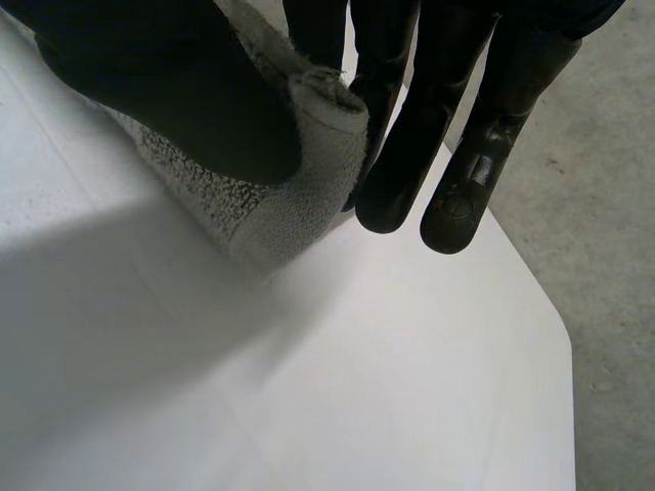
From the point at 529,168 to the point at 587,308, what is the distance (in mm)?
228

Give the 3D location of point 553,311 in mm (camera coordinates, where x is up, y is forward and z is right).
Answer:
(-103, 592, 339)

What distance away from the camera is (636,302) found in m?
0.560

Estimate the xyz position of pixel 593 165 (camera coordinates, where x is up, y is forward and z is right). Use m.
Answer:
(0.103, 0.536, 0.361)

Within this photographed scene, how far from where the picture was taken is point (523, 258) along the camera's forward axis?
62.0cm

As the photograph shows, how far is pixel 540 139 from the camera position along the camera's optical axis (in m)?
0.556

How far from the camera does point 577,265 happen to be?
0.584 m

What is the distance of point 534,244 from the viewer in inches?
23.83

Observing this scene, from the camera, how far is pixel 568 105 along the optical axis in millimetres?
528

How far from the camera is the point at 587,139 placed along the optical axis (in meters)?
0.530

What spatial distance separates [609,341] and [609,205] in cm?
20.7

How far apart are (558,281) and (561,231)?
8.0cm

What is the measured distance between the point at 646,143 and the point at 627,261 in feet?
0.521

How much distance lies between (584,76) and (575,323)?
0.355 metres

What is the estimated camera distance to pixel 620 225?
54.1cm

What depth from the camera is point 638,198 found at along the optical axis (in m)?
0.523

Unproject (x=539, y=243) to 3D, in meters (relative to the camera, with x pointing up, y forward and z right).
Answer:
(-0.003, 0.601, 0.323)

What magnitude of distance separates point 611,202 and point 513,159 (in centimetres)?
13.8
